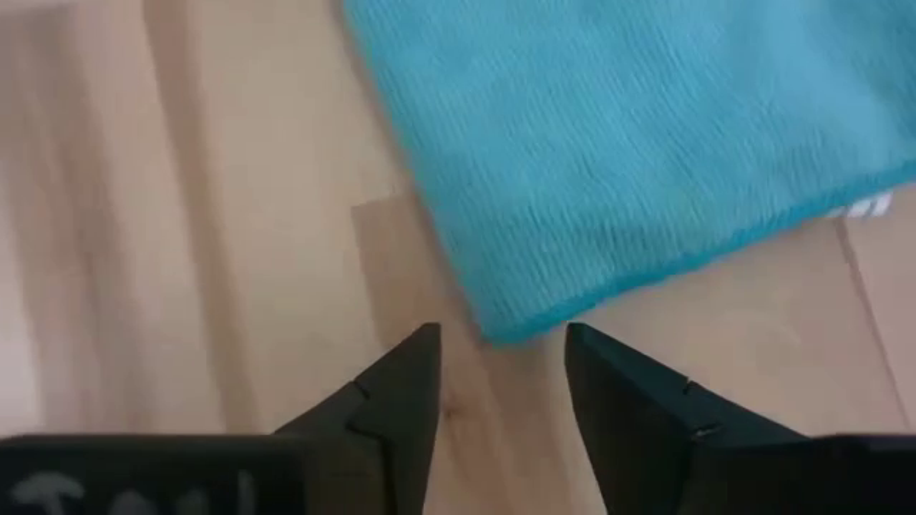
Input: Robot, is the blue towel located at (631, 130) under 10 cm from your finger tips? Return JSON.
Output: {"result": true}
